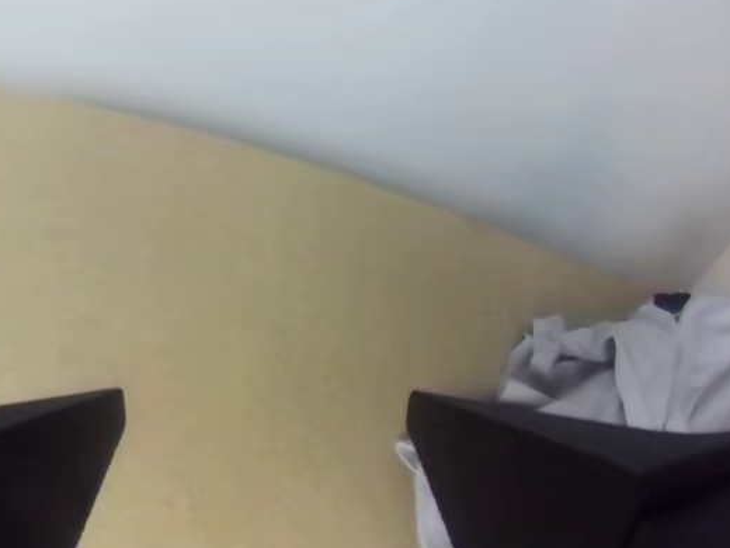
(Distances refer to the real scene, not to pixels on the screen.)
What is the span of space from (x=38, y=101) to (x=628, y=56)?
81.1cm

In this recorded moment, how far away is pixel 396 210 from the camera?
51.2 cm

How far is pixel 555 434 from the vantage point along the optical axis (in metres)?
0.067

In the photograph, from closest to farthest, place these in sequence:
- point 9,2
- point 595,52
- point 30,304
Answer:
point 30,304 → point 9,2 → point 595,52

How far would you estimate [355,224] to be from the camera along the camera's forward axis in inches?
17.90

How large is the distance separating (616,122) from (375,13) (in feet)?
1.482

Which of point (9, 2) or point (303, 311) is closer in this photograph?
point (303, 311)

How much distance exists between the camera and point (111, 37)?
0.529 m

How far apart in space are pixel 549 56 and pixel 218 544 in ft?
2.337

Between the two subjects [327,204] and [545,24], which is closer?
[327,204]

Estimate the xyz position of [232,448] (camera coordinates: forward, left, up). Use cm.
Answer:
(24.3, 6.9, -9.5)

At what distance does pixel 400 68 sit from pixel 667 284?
89.1 centimetres

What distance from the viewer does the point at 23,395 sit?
7.86 inches

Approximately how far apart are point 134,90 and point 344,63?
0.298m

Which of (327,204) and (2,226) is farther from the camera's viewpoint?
(327,204)

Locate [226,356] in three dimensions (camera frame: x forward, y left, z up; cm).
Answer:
(28.4, 8.3, -5.0)

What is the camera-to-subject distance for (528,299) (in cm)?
51.1

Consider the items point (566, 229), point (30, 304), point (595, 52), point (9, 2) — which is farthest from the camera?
point (566, 229)

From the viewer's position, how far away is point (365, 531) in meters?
0.243

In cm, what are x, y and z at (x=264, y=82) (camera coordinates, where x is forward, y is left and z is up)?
(61.8, 12.9, 26.4)

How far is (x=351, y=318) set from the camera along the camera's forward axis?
0.361 metres

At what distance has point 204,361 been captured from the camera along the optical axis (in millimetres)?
273

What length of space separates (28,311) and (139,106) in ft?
1.560
